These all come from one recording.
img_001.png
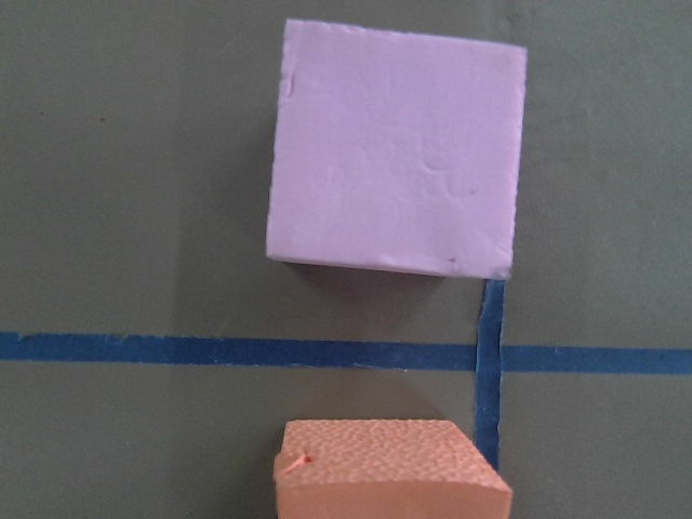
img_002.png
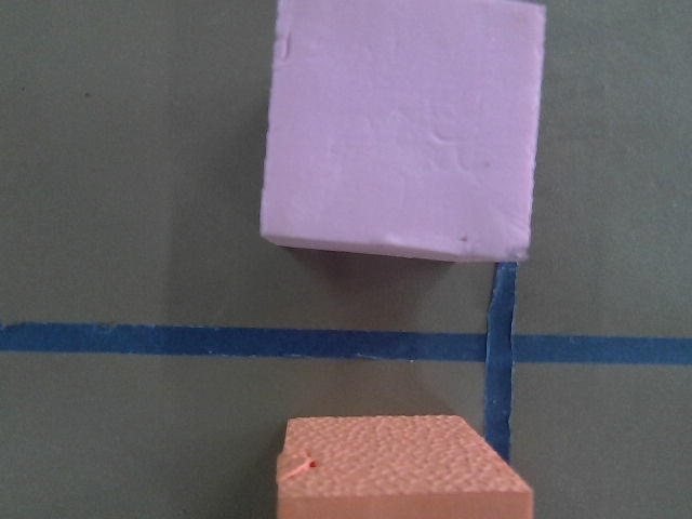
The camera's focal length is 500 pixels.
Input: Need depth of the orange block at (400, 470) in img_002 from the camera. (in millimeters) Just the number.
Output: 127
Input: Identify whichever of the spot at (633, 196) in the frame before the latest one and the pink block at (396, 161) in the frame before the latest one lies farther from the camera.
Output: spot at (633, 196) in the frame before the latest one
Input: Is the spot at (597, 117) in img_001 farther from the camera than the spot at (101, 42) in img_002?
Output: Yes
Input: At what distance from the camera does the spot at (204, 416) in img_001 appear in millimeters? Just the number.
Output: 177
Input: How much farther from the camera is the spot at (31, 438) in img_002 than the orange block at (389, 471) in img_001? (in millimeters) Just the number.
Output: 32
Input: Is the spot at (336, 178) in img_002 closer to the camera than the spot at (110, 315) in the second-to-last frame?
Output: Yes
